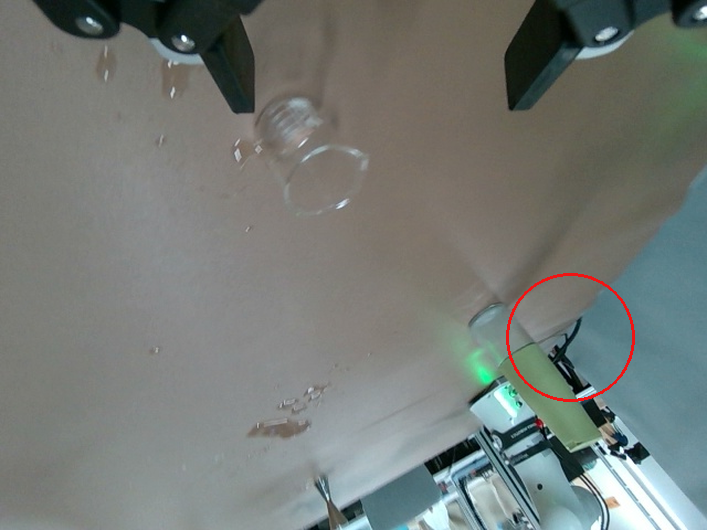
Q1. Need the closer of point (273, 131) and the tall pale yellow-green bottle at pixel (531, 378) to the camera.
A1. Point (273, 131).

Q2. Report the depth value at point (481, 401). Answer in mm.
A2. About 1168 mm.

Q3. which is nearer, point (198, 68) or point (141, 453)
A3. Point (198, 68).

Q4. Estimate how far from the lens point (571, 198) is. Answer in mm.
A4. About 545 mm.

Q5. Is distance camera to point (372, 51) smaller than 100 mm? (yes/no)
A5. No.

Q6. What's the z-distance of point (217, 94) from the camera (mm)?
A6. About 240 mm.

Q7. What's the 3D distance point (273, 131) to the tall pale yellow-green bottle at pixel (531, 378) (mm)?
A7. About 537 mm.

